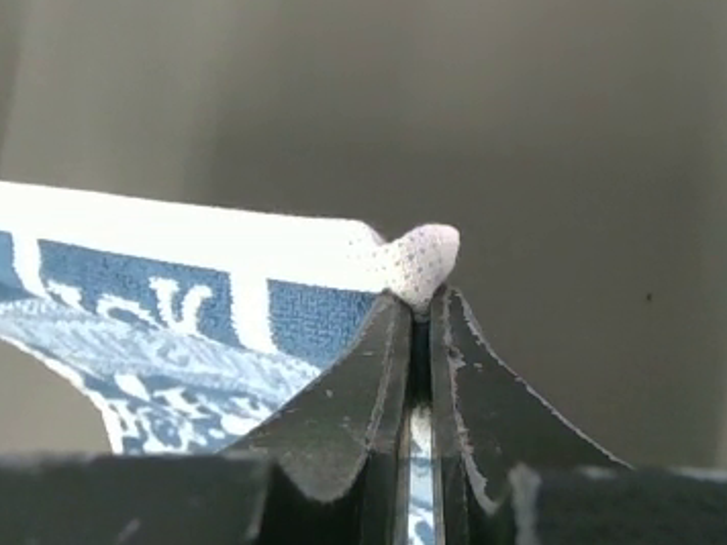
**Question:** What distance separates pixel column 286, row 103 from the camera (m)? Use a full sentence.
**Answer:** The distance from the camera to pixel column 286, row 103 is 0.356m.

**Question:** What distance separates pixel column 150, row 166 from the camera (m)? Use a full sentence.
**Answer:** The distance from the camera to pixel column 150, row 166 is 0.396m.

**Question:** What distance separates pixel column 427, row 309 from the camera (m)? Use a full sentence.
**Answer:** The distance from the camera to pixel column 427, row 309 is 0.131m.

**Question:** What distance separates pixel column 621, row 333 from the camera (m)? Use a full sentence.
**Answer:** The distance from the camera to pixel column 621, row 333 is 0.279m.

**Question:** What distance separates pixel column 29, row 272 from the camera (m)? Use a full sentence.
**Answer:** The distance from the camera to pixel column 29, row 272 is 0.221m.

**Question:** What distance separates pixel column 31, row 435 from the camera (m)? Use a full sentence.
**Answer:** The distance from the camera to pixel column 31, row 435 is 0.430m.

